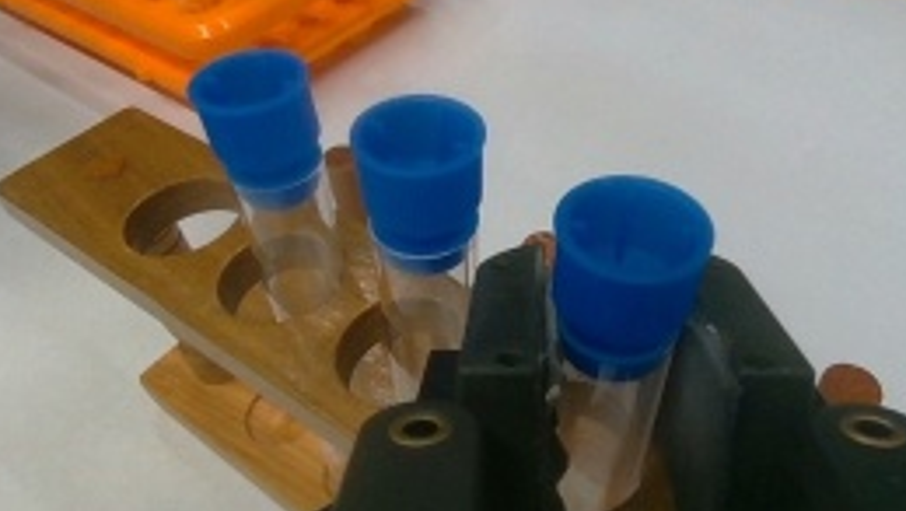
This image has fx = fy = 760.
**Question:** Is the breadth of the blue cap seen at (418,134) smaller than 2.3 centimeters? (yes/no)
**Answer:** Yes.

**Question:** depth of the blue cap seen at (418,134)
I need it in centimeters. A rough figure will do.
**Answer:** Approximately 8 centimeters.

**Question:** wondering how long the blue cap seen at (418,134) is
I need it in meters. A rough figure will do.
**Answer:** I'd put the blue cap seen at (418,134) at 0.02 meters.

